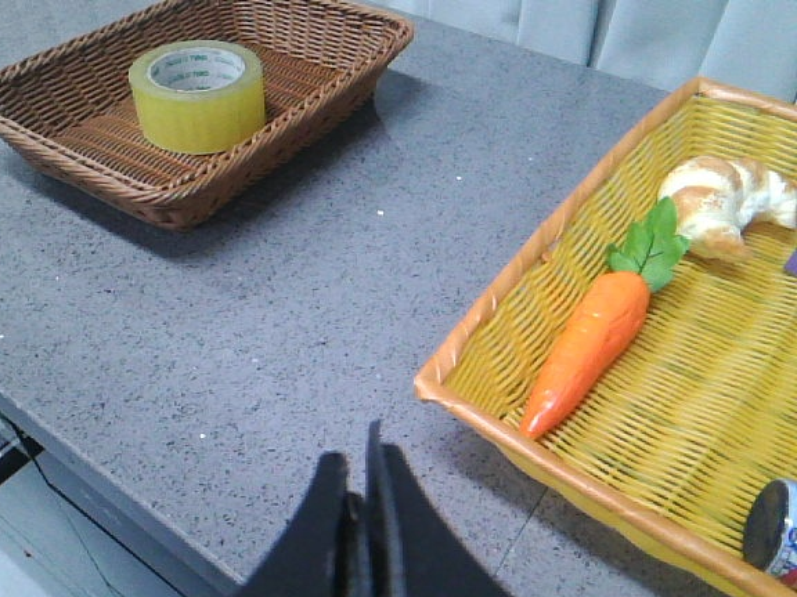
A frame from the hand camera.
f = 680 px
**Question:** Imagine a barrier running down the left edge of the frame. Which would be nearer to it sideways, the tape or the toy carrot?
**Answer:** the tape

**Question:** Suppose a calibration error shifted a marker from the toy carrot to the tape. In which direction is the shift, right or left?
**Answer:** left

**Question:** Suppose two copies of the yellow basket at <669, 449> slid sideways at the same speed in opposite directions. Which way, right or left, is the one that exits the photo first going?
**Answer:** right

